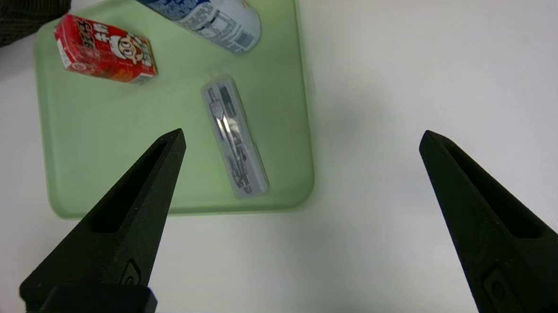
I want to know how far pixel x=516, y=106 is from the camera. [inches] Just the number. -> 9.5
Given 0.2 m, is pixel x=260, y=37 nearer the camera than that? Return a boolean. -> false
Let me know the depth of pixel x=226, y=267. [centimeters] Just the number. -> 33.6
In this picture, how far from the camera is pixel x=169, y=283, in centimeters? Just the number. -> 36.4
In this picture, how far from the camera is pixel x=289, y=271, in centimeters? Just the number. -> 31.1
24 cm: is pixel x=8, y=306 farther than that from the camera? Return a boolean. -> true
